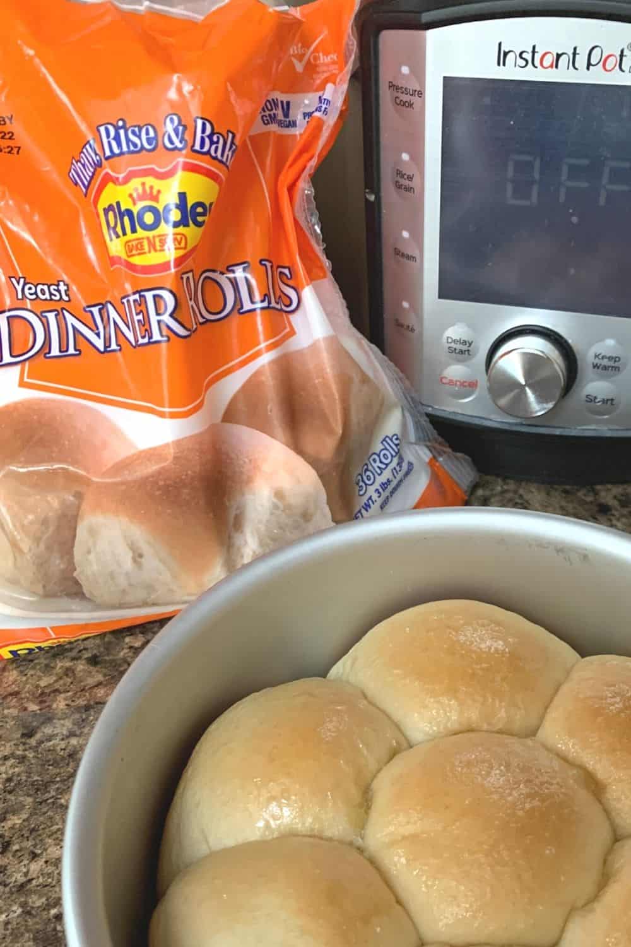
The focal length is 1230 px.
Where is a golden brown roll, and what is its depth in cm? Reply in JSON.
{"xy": [280, 771], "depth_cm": 36.9}
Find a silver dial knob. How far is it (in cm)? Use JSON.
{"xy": [527, 376], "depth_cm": 46.4}
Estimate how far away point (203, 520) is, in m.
0.462
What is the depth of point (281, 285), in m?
0.462
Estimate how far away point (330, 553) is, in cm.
40.6
